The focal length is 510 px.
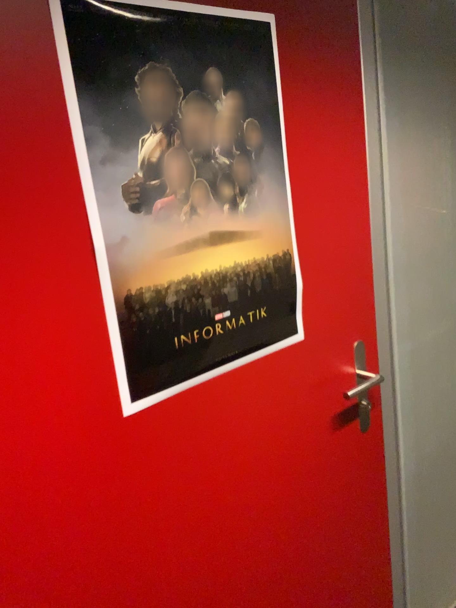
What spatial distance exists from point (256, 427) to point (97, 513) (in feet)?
1.14

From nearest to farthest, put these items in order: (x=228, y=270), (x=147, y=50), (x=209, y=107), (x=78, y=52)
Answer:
(x=78, y=52)
(x=147, y=50)
(x=209, y=107)
(x=228, y=270)

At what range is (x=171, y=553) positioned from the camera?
35.6 inches

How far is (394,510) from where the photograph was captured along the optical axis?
140cm

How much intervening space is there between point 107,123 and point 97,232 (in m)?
0.16

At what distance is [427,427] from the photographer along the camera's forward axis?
1.47 meters

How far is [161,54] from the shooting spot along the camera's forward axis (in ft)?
2.54

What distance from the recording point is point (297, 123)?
39.8 inches

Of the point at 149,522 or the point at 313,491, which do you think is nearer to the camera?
the point at 149,522

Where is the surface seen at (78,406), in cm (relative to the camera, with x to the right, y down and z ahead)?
(-22, 16, 76)

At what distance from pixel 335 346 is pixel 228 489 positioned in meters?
0.39

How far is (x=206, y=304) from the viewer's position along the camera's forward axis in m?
0.89

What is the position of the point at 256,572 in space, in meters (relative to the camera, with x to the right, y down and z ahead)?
(0.06, 0.57, 1.05)

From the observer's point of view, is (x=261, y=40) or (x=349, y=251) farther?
(x=349, y=251)

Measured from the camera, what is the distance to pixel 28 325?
700mm

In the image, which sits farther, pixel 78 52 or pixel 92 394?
pixel 92 394

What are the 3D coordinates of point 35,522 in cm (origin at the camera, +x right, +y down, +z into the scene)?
(-28, 33, 74)

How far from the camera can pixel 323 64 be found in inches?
40.9

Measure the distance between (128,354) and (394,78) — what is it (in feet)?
3.06

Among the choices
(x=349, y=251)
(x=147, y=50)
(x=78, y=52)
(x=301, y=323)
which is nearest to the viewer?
(x=78, y=52)

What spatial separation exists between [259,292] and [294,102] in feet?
1.25

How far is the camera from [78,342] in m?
0.75

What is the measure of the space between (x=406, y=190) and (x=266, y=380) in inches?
25.9
